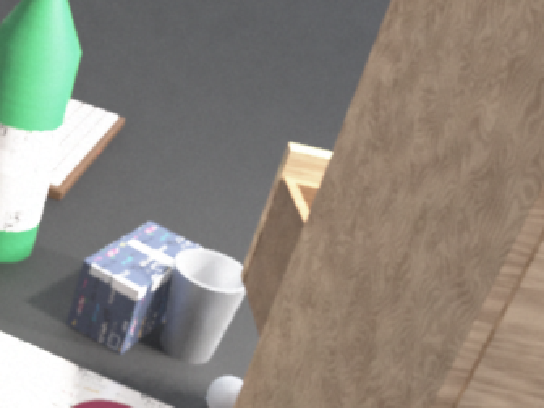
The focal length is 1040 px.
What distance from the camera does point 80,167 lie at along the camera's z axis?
4.326 feet

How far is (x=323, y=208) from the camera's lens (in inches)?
25.33

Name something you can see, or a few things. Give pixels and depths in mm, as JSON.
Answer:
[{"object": "ball", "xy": [224, 395], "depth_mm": 944}]

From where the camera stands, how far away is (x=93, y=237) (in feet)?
3.92

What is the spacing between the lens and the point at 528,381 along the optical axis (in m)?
0.47

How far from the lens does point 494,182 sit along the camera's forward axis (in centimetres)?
45.9

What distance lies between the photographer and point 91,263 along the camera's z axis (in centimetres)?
98.7

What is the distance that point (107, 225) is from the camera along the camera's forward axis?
123.2cm
